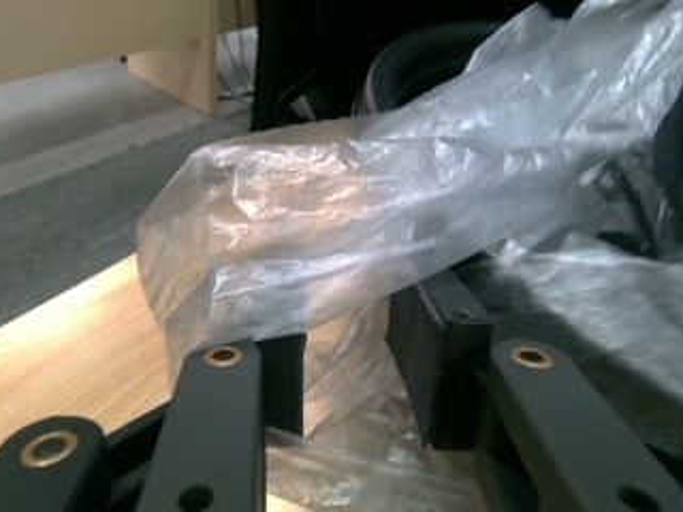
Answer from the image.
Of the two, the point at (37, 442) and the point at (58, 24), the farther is the point at (58, 24).
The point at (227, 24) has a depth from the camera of 186.5 centimeters.
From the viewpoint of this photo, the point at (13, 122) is 171.4 centimeters away.
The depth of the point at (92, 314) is 37.7 centimeters.
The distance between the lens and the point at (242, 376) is 6.8 centimeters.
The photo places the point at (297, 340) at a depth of 8.1 centimeters.
